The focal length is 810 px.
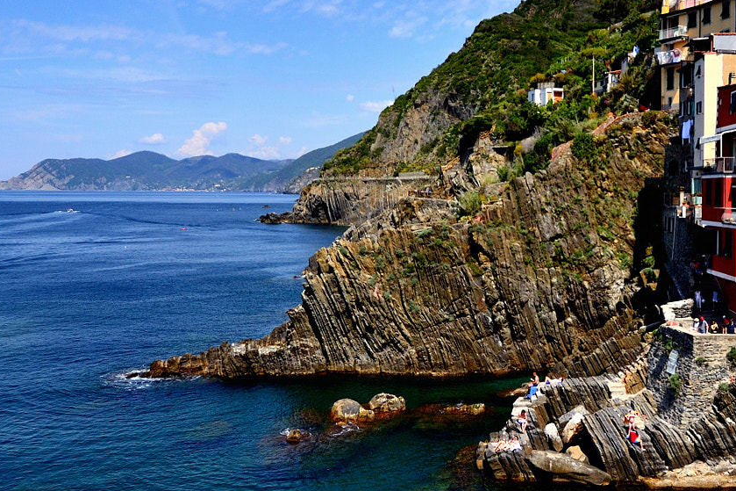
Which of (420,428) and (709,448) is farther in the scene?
(420,428)

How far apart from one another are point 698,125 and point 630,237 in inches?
425

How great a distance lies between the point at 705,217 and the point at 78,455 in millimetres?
37331

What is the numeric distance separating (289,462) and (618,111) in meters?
39.5

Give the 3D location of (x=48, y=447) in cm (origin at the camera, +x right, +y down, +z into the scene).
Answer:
(-1719, 1127, 5143)

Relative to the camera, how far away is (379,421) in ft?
167

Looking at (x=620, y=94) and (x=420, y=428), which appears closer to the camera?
(x=420, y=428)

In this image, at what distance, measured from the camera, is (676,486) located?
35873 mm

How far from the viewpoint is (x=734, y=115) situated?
39727 millimetres

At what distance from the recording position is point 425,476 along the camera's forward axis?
4163cm

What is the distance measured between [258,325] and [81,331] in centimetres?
1591

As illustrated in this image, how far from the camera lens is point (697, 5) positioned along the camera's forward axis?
218 feet

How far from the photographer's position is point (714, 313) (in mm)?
41859

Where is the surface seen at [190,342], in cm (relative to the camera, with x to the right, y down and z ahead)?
(-1453, 836, 7617)

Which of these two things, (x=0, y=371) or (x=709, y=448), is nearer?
(x=709, y=448)

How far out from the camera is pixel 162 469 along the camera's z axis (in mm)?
46343

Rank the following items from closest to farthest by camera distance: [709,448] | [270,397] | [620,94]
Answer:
[709,448] → [270,397] → [620,94]

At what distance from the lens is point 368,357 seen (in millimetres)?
62202

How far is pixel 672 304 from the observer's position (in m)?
45.9

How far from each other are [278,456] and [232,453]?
2.77 meters

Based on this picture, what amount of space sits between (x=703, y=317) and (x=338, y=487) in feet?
69.4

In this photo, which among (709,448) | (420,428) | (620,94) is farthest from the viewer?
(620,94)

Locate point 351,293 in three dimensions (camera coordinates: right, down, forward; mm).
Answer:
(-799, 3557, 62432)
